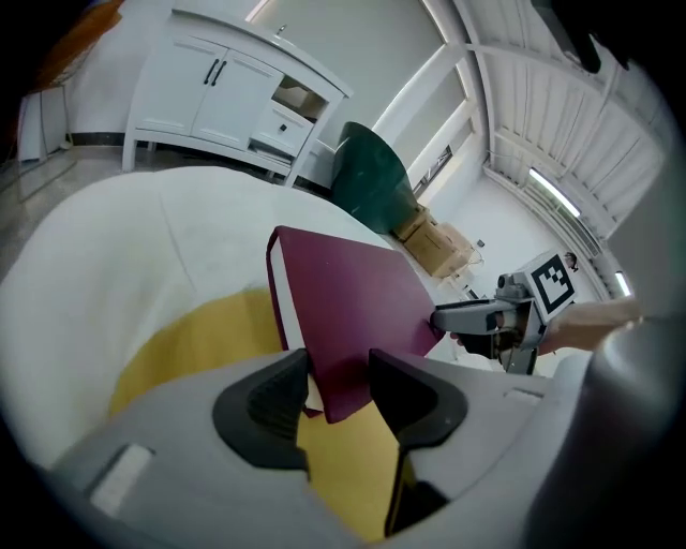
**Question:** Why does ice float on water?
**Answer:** Ice floats because water expands as it freezes, making ice less dense than liquid water.

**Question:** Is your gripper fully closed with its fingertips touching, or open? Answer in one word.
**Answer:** Open

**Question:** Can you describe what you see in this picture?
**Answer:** A dark red hardcover book is held between my gripper's black fingers over a white and yellow surface, with another gripper at its far side and a white cabinet, a dark green object and cardboard boxes in the background.

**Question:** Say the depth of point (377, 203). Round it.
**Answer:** Approx. 1.2 m

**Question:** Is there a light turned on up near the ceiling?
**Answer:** Yes, there is.

